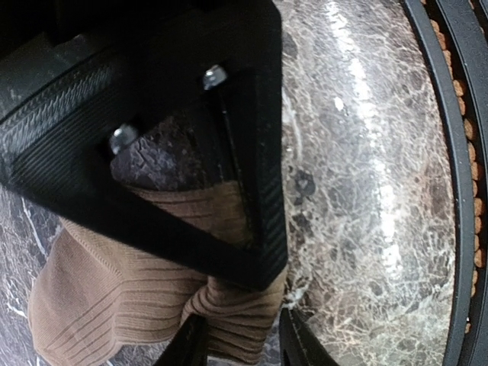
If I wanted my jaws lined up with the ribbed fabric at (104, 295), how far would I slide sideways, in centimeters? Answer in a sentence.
The sideways correction needed to align the end effector with the ribbed fabric at (104, 295) is 7.5 cm to the left.
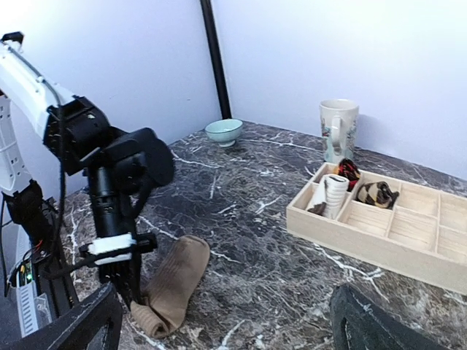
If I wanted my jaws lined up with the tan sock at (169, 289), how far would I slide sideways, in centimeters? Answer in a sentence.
The sideways correction needed to align the end effector with the tan sock at (169, 289) is 8.3 cm to the left.
